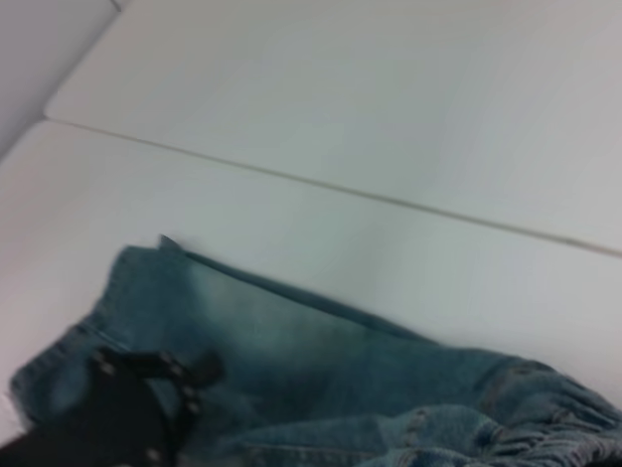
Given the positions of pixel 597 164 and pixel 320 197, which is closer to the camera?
pixel 597 164

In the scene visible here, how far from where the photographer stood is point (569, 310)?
398 mm

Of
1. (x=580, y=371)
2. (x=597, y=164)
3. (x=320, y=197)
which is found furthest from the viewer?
(x=320, y=197)

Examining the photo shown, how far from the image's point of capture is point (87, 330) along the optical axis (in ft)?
1.838

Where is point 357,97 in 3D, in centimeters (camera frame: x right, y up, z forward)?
(4.6, 13.5, 60.0)

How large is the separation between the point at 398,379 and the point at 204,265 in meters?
0.226

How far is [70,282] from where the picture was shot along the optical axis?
0.621 meters

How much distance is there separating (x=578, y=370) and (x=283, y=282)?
235 millimetres

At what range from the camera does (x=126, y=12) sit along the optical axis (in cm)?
90.2

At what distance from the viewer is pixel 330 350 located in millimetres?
443

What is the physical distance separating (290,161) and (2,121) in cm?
45.3

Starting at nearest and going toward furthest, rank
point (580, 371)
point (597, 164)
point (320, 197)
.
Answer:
point (580, 371) → point (597, 164) → point (320, 197)

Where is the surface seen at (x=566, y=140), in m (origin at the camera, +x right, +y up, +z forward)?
(0.200, 0.073, 0.472)

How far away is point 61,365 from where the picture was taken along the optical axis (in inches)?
21.54

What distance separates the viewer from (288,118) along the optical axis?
2.050 feet

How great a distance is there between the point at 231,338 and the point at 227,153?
0.738 ft

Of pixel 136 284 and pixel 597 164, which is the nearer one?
pixel 597 164

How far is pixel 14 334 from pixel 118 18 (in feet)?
1.647

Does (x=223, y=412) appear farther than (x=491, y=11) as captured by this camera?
No

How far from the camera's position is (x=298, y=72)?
2.171 feet

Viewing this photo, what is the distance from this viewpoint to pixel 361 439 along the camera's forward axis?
388 mm

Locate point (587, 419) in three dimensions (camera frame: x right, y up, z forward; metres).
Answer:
(0.152, -0.102, 0.331)

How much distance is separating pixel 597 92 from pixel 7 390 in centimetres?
58.1
